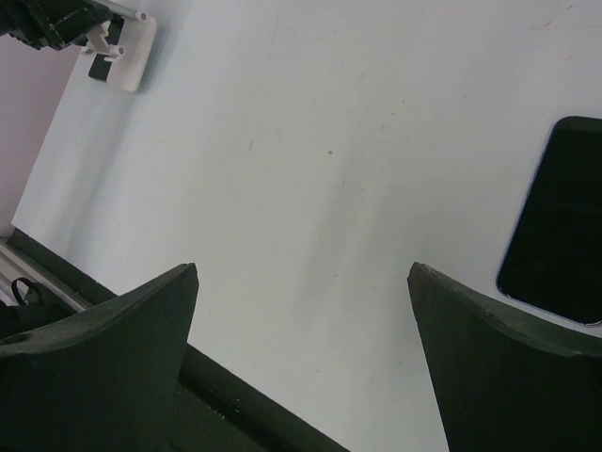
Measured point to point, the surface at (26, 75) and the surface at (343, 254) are 685 millimetres apart.
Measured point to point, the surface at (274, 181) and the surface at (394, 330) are 200 millimetres apart.
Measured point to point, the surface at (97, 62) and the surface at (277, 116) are 401 millimetres apart.
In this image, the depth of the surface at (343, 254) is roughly 349 millimetres.
